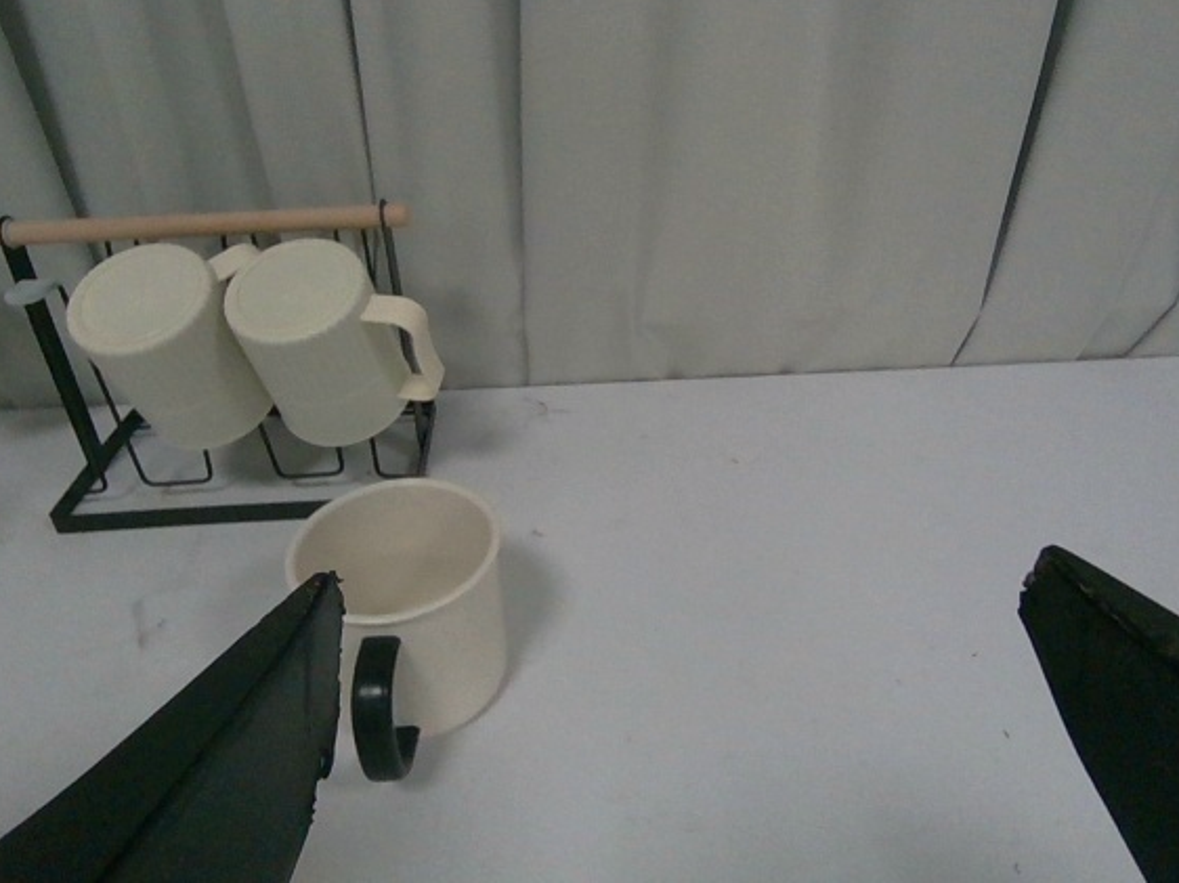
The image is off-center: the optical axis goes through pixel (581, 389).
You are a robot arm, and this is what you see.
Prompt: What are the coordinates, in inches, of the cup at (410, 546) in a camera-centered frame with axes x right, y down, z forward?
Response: (-3.5, 3.2, 16.9)

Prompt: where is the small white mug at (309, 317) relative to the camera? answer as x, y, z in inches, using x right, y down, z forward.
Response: (-5.5, -1.5, 16.8)

